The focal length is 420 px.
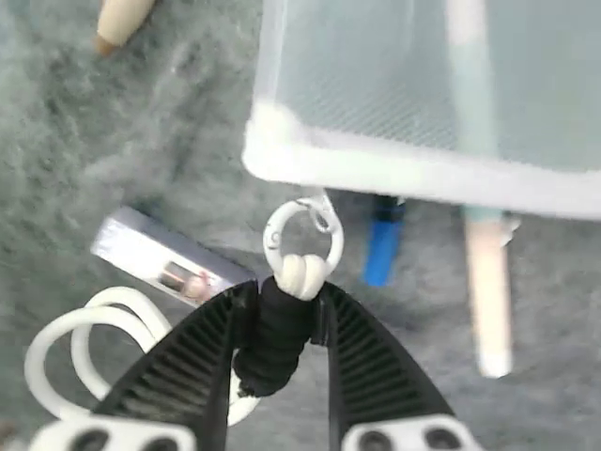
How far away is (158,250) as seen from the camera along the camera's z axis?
0.147 meters

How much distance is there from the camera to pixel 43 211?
154mm

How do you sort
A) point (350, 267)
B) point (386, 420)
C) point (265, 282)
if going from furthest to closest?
point (350, 267) > point (265, 282) > point (386, 420)

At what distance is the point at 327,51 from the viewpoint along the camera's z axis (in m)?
0.129

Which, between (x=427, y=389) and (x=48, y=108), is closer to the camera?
(x=427, y=389)

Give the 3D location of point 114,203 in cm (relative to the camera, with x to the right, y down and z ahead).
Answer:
(-7.0, -0.8, 15.2)

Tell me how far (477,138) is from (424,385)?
8.5 centimetres

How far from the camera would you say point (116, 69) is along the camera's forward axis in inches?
5.27

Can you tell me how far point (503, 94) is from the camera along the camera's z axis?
13.3 centimetres

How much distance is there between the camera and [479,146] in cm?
14.0

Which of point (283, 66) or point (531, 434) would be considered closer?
point (283, 66)

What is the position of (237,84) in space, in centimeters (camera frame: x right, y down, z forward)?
(-2.3, -4.5, 13.5)

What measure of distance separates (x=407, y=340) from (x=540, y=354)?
55 mm

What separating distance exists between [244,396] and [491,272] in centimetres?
9.7

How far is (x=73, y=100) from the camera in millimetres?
138

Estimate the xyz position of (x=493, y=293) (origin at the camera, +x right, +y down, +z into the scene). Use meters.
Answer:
(0.069, 0.025, 0.158)

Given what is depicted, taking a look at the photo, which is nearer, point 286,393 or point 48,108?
point 48,108

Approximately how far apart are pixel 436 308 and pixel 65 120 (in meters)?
0.149

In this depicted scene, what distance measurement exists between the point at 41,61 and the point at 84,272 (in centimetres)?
7.6

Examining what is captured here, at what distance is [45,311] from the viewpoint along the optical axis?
17.2 centimetres

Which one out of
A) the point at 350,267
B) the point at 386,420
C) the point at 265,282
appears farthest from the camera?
the point at 350,267

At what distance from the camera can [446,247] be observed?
0.156 meters

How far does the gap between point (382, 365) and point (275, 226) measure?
51mm
